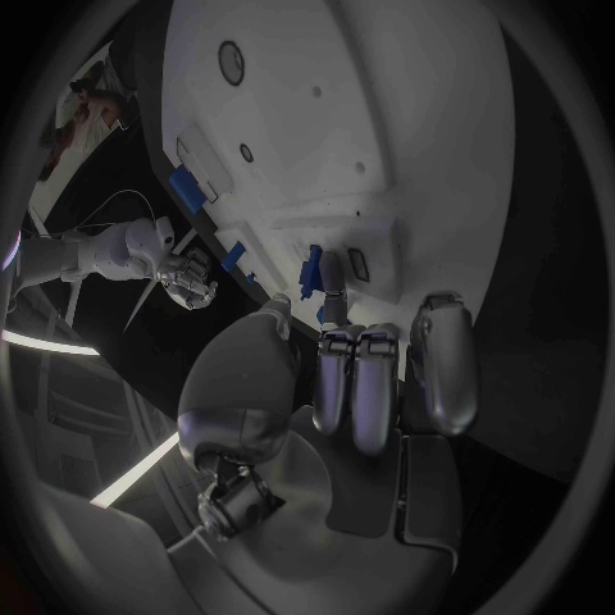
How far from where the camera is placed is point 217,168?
139mm

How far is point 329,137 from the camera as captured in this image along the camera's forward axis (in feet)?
0.203

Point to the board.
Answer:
(385, 115)

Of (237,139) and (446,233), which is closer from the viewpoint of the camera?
(446,233)

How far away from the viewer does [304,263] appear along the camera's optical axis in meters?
0.132

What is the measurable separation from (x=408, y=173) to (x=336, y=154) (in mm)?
32

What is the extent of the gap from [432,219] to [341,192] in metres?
0.046

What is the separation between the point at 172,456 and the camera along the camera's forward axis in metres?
1.449

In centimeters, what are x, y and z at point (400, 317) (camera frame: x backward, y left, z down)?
(-13.3, -7.4, 0.5)

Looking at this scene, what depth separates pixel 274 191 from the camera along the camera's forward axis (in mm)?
113

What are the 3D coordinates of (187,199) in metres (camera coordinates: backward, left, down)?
(-0.196, 0.178, -0.127)

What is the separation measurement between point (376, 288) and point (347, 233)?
0.039m

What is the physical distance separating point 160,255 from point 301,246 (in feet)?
1.129

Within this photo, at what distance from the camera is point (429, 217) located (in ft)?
0.214

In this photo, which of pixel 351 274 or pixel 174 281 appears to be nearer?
pixel 351 274

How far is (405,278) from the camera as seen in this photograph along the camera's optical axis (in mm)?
102

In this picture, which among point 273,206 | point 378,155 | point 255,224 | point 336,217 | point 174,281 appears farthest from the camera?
point 174,281

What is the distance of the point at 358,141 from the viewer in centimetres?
5.6
